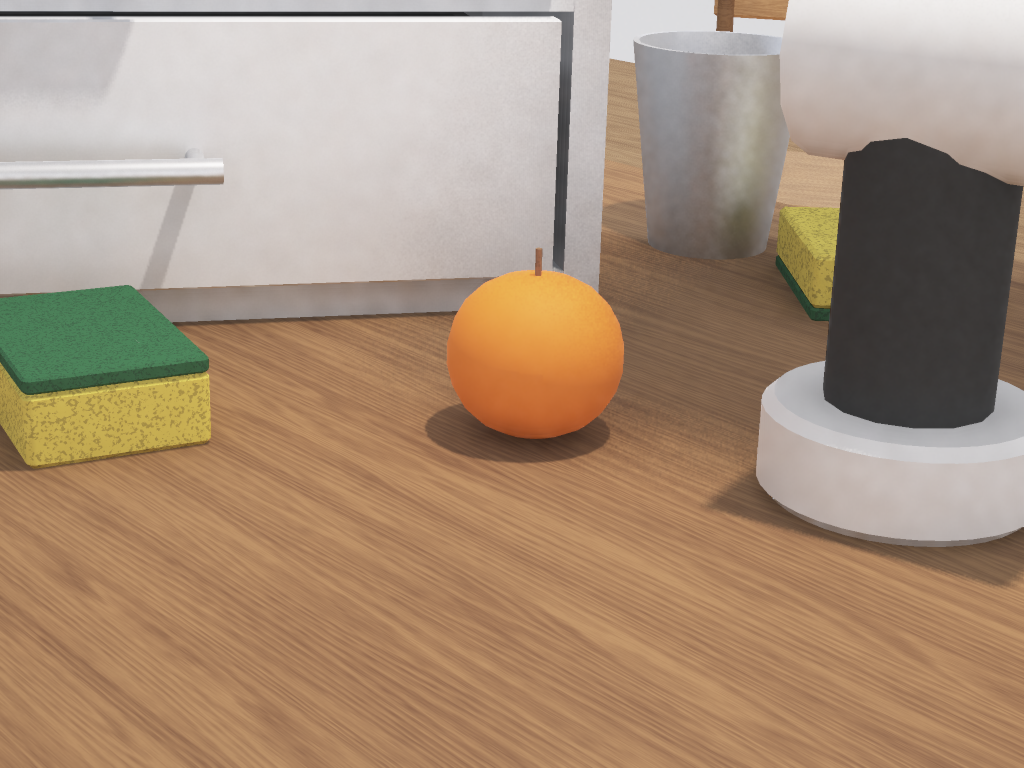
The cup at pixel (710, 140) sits 0.866 meters from the camera.
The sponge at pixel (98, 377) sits 0.595 meters from the camera.
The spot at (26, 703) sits 0.446 meters from the camera.
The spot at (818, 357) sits 0.742 meters from the camera.
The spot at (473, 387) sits 0.616 meters from the camera.
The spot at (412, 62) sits 0.738 meters from the camera.
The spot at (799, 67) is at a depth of 0.538 meters.
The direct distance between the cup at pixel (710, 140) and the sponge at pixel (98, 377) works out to 0.386 meters.
